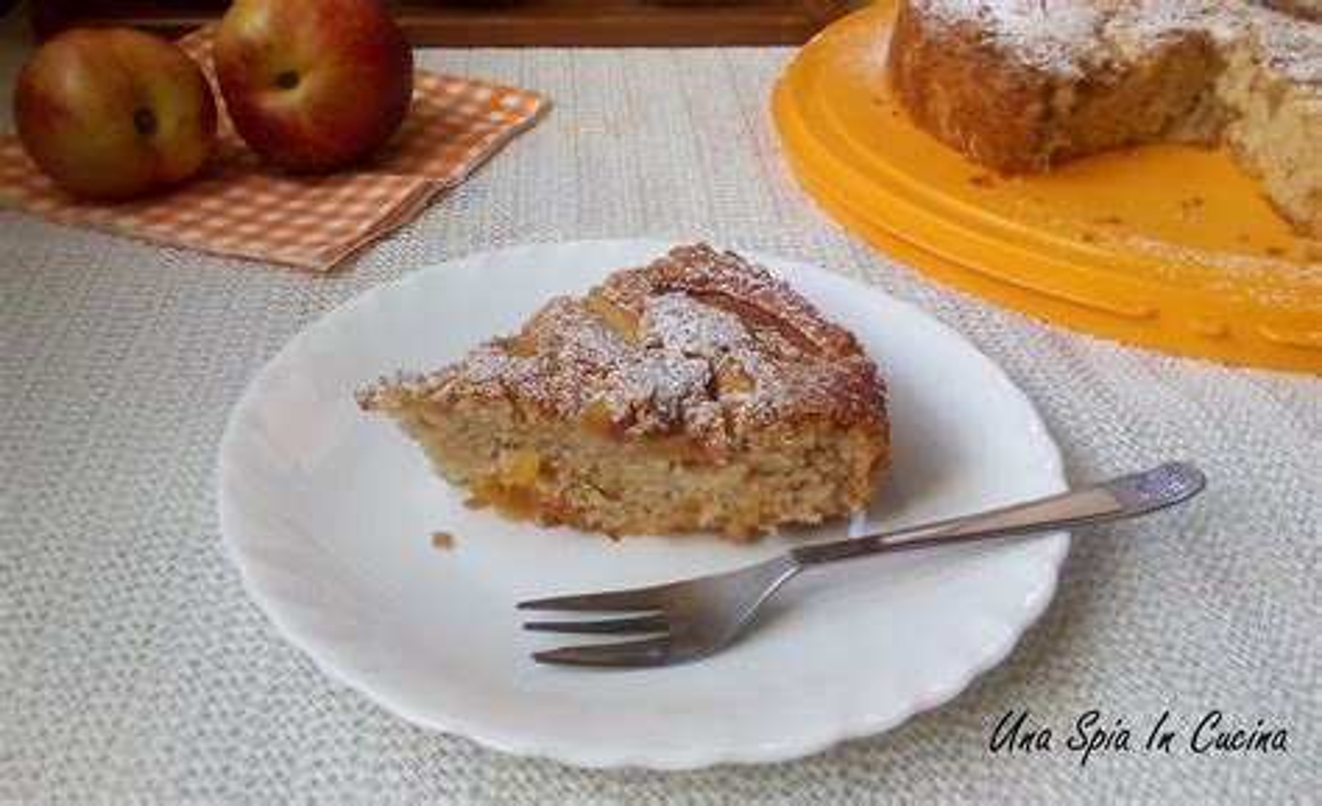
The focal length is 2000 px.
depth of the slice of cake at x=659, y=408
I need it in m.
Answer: The depth is 0.444 meters.
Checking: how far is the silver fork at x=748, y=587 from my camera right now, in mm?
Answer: Depth: 425 millimeters.
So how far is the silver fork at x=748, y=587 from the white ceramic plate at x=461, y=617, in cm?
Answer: About 6.1 centimeters, straight-line.
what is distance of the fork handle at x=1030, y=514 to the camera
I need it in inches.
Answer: Roughly 17.1 inches from the viewpoint.
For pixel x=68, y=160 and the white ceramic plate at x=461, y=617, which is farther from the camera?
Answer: Pixel x=68, y=160 is further.
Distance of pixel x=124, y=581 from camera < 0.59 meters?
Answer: yes
